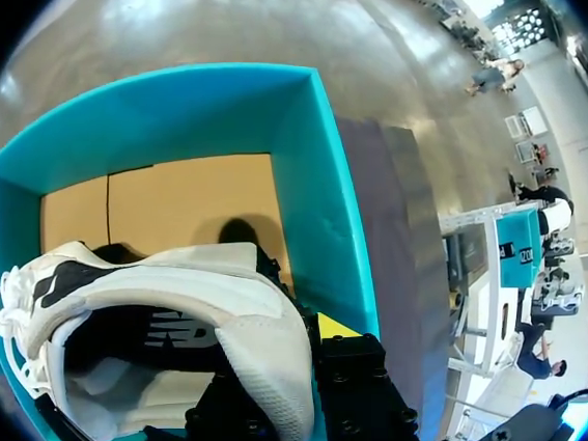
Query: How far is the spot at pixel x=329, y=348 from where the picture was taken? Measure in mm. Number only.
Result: 75
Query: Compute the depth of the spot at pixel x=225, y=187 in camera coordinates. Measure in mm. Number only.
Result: 238
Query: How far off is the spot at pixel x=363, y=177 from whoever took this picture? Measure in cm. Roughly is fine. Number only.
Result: 31
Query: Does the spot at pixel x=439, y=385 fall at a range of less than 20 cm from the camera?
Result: No.
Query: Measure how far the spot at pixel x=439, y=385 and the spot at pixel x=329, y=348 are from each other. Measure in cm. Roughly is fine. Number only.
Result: 52
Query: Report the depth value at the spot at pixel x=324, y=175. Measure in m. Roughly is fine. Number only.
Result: 0.15
